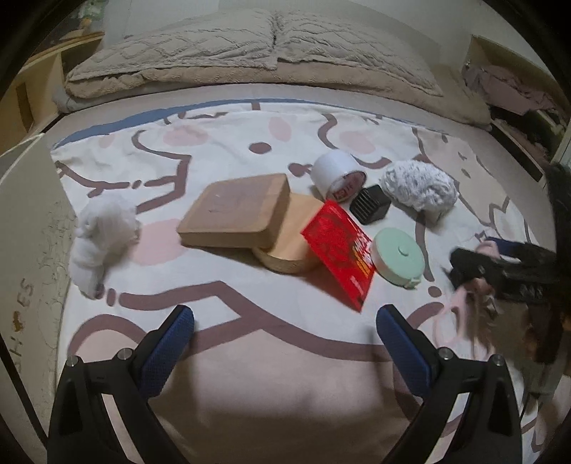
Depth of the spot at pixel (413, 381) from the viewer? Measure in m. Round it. 0.06 metres
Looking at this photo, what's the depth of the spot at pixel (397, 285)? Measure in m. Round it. 0.14 metres
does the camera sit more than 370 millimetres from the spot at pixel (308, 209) nope
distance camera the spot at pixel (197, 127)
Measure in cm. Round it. 24 centimetres
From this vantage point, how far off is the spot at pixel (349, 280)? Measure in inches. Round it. 5 inches
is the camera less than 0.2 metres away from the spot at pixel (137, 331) yep
